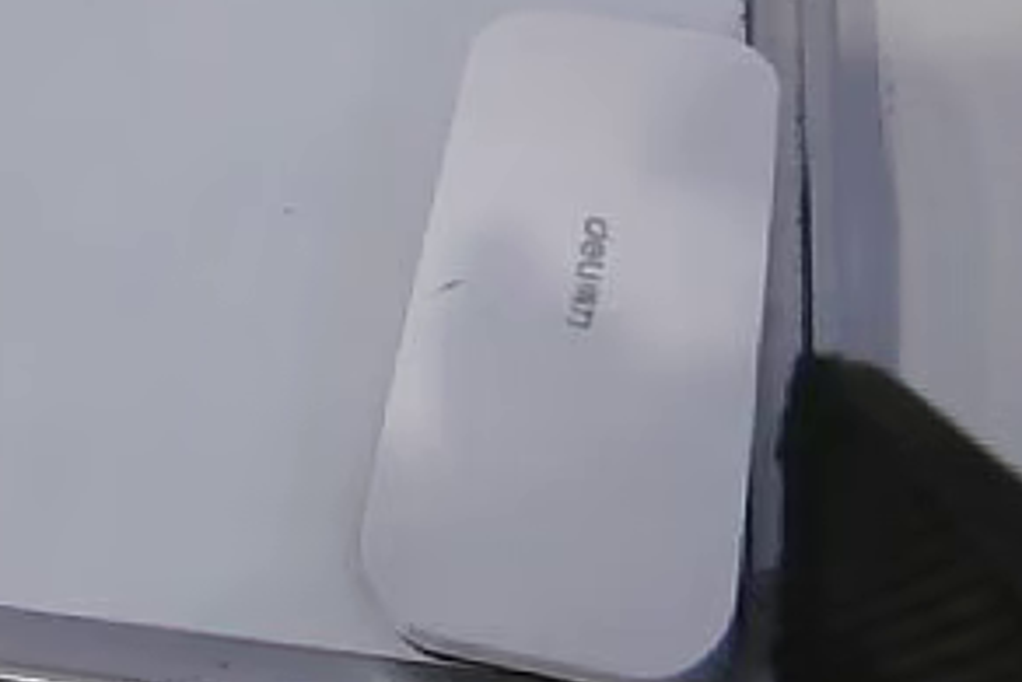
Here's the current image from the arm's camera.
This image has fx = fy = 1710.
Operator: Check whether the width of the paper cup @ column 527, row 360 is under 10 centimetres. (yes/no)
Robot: I don't see any paper cup in this image.
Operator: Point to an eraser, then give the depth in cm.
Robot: column 586, row 344, 30.5 centimetres
